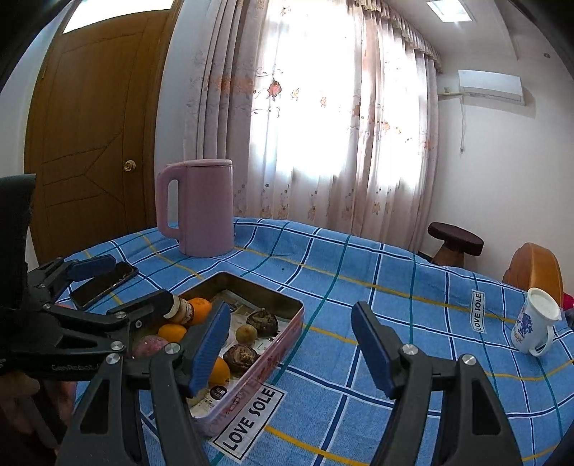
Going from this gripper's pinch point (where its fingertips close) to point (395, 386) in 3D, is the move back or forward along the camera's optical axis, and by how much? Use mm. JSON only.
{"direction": "back", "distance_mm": 69}

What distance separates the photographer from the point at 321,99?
3.602 ft

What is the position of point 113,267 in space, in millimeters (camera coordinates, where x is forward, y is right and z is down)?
(173, -182, 22)

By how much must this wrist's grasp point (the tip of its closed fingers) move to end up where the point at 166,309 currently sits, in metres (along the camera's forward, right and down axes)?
(0.004, -0.087, 0.008)

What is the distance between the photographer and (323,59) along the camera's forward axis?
98.9cm

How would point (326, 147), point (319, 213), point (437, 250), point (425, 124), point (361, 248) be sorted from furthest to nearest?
1. point (437, 250)
2. point (425, 124)
3. point (319, 213)
4. point (326, 147)
5. point (361, 248)

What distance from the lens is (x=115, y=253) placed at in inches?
15.31

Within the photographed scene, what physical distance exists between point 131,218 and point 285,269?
3.068 ft

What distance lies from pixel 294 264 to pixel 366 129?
1326 millimetres

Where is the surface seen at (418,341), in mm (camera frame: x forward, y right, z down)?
(264, 192, 141)

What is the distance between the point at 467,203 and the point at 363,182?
1407 mm

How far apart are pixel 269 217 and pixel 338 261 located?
31.84 inches

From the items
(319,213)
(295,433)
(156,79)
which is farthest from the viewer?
(319,213)

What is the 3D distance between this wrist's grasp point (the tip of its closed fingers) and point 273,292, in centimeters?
17.3

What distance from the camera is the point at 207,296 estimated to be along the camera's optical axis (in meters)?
0.32

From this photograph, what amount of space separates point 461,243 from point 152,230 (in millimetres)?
2116

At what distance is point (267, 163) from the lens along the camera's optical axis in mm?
1101

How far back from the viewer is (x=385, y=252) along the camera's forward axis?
0.43 m

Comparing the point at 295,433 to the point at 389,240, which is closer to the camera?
the point at 295,433

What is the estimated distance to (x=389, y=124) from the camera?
1437 millimetres

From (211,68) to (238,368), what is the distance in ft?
3.82

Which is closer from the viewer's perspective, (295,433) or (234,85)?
(295,433)

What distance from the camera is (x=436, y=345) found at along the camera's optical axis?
0.825 ft

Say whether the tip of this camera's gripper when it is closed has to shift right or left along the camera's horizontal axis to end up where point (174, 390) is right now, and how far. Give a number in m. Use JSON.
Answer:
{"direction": "left", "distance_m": 0.038}

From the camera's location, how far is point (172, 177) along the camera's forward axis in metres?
0.39

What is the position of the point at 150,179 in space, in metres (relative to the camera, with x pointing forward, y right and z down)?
(0.913, -0.702, -0.342)

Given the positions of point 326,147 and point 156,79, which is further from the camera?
point 326,147
